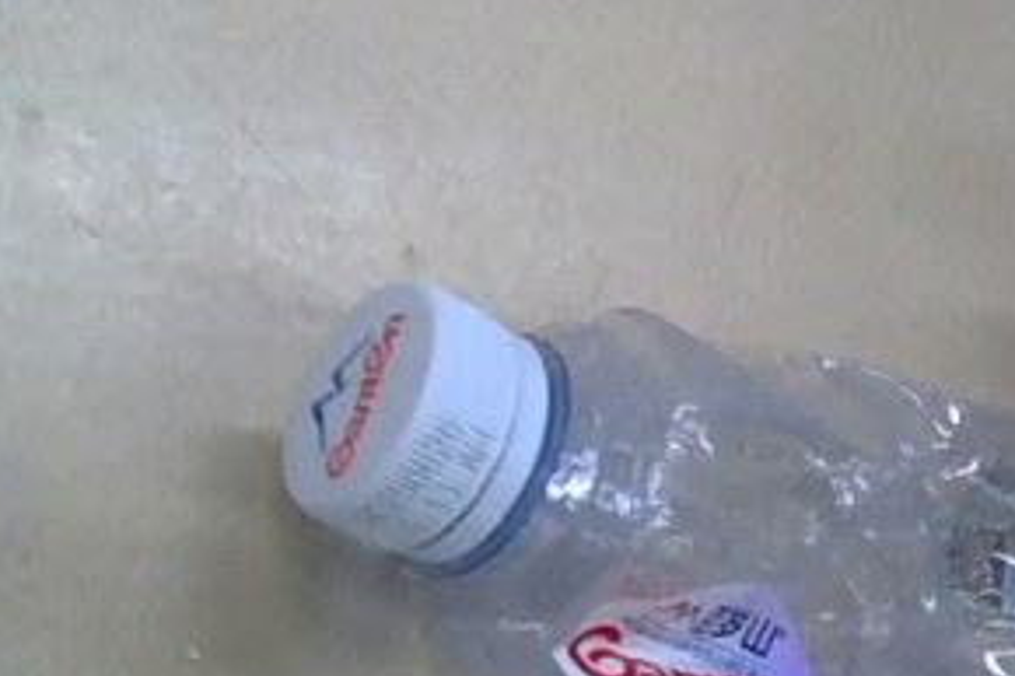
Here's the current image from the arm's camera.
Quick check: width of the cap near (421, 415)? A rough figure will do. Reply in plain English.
I'd estimate 31 mm.
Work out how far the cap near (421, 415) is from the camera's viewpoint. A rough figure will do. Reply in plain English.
Somewhere near 171 mm.
